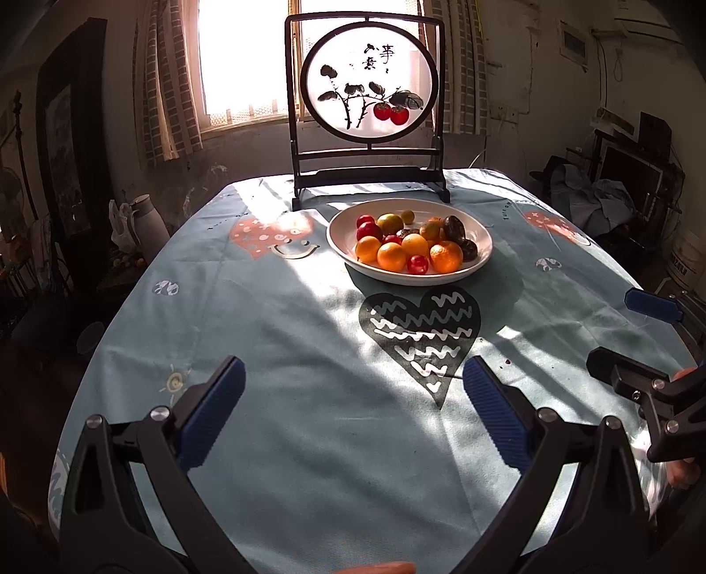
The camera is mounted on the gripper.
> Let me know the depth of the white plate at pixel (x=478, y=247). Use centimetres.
39.2 cm
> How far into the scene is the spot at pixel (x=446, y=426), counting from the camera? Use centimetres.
19.6 cm
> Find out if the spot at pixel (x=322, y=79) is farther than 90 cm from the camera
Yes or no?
No
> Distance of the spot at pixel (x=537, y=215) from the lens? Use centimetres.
50.1 cm
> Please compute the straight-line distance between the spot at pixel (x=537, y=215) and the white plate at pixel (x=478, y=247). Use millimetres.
266 mm
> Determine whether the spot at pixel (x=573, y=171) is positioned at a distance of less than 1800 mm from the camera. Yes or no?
Yes
